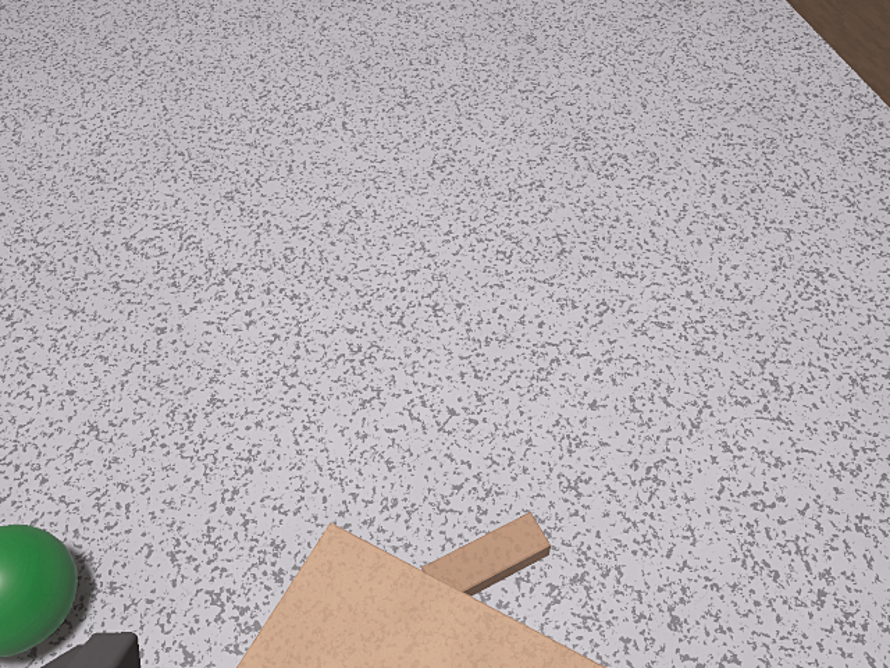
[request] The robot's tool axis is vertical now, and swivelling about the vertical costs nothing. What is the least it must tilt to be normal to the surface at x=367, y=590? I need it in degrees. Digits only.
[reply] 0
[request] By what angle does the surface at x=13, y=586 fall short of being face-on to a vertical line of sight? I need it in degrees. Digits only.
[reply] 38
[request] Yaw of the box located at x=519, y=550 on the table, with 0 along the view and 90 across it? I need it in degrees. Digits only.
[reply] 66
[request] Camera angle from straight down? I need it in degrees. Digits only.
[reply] 36
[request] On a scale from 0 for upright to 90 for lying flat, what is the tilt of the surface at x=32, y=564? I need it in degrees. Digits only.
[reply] 42
